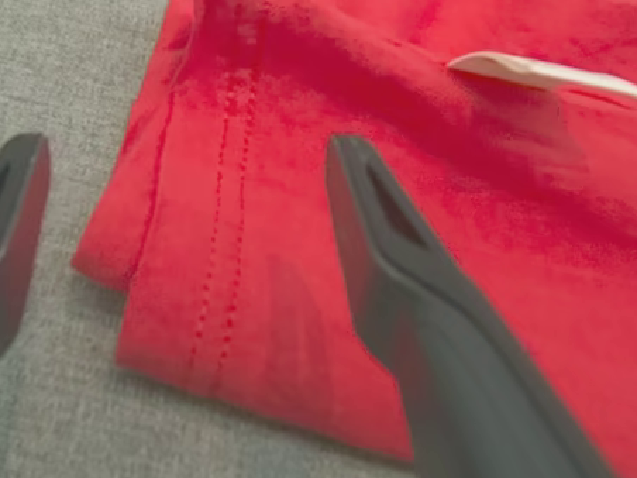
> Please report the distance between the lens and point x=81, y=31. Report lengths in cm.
Close to 15.9 cm.
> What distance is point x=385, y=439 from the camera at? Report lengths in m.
Its depth is about 0.132 m.
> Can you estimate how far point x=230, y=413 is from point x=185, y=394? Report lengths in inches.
Estimated: 0.3 in.
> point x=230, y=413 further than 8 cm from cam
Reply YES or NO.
YES
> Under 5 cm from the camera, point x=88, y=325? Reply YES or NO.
NO
